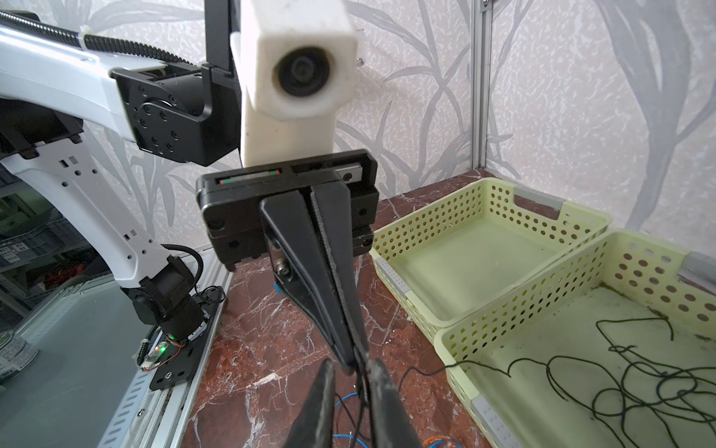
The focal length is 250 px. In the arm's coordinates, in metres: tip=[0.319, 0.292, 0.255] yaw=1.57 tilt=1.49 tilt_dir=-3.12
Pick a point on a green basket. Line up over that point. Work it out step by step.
Green basket: at (630, 276)
Going straight down, the gripper lands at: (351, 369)
Error right in the picture ≈ 0.319 m
Error up in the picture ≈ 0.191 m
Picture right, in the arm's axes = (cos(yaw), sin(yaw)) = (cos(1.57), sin(1.57)) = (0.001, 1.000)
Picture up, in the arm's axes = (-sin(yaw), cos(yaw)) = (-1.000, 0.001)
Move = error right × picture right + error up × picture up = 0.319 × (0.001, 1.000) + 0.191 × (-1.000, 0.001) = (-0.191, 0.319) m
Goal = tip + move = (0.319, 0.292) + (-0.191, 0.319) = (0.128, 0.611) m
Length of the move = √((-0.191)² + 0.319²) = 0.372 m
Lined up already (within 0.02 m)? 0.372 ≥ 0.02, so no
